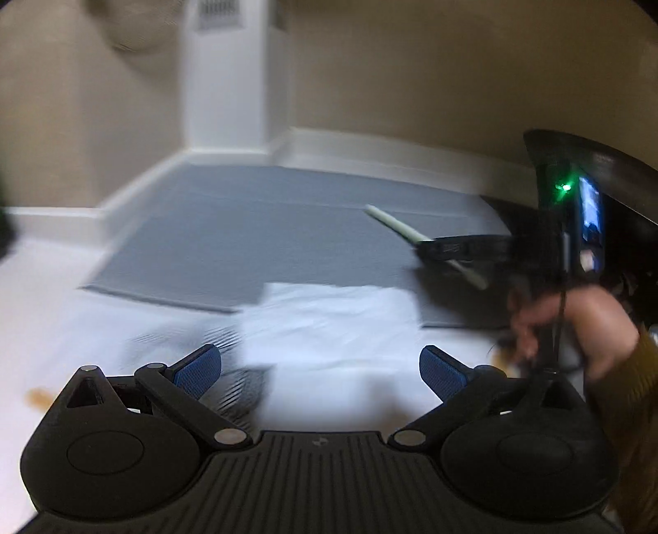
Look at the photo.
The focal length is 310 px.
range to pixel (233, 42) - 14.0 in
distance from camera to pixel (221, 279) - 11.2 in
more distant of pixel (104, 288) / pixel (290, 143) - Pixel (290, 143)
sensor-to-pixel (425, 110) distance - 20.0 in
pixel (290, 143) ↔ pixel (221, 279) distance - 15.4 in
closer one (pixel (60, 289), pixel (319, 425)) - Pixel (319, 425)
